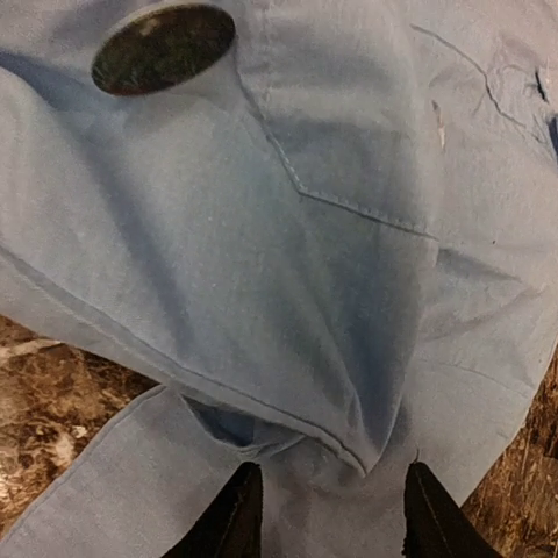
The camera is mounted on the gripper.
For alignment with the dark round brooch @ column 164, row 47, would you move the gripper left or right?
left
Along the approach vector, what's the offset from the TCP to the dark round brooch @ column 164, row 47 in inches? Digits only.
1.9
